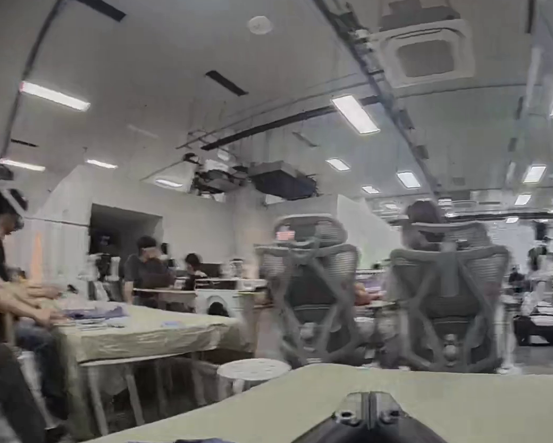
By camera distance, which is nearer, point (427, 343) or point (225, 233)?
point (427, 343)

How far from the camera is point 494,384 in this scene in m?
0.669

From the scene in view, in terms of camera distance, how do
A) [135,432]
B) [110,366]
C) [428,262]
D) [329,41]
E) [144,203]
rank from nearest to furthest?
[135,432] → [428,262] → [110,366] → [329,41] → [144,203]

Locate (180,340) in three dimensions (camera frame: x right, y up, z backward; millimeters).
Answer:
(-560, -622, -1566)

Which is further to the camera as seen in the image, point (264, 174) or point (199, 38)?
point (264, 174)

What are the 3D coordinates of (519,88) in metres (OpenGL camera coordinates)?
(4.748, 3.079, -4.551)

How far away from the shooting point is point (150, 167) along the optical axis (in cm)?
773.9

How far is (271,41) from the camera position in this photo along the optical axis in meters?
4.928

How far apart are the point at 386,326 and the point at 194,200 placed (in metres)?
6.815

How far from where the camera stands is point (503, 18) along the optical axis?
320.4 cm

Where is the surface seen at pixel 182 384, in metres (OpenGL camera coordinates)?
(-0.736, -1.098, -1.915)

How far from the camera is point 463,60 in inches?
102.94

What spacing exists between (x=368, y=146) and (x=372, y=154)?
263mm

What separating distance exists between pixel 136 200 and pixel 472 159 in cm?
874.7

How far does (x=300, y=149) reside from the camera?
8.274 m

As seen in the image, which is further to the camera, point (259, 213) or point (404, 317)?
point (259, 213)

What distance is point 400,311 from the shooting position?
3.920 feet

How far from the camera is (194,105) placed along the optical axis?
7.114 m

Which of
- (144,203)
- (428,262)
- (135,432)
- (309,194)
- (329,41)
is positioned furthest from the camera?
(309,194)

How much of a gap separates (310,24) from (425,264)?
4.826 m

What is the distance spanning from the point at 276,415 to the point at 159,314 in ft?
5.556

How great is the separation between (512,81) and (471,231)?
6.050 metres

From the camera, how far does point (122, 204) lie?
6355mm
